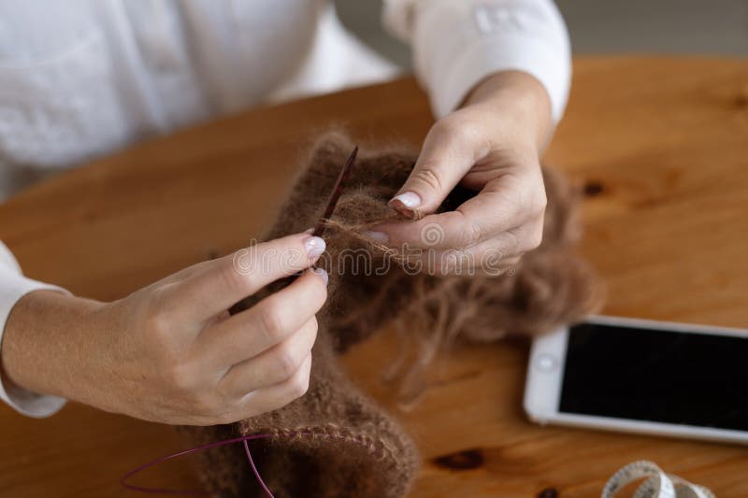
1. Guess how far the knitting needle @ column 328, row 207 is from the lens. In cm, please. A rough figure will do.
58 centimetres.
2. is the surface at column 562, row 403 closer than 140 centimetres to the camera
Yes
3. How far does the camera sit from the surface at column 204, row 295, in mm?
It's roughly 518 millimetres from the lens.
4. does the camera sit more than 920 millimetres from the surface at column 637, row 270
No
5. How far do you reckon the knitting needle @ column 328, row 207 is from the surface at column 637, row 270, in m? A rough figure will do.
It comes to 0.22 metres.
